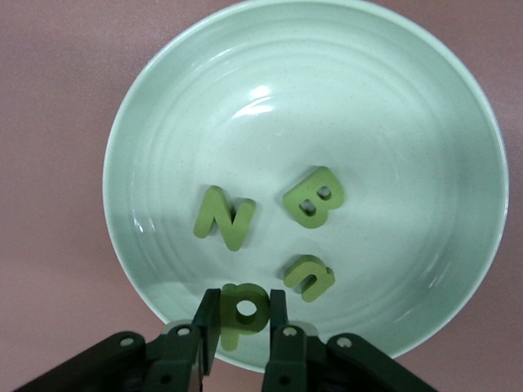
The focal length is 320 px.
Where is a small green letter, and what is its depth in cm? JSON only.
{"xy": [307, 265], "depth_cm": 18.3}
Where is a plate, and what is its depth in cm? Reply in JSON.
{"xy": [276, 93], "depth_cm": 16.4}
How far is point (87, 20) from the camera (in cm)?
16.7
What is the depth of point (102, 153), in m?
0.189
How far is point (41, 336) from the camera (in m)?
0.237
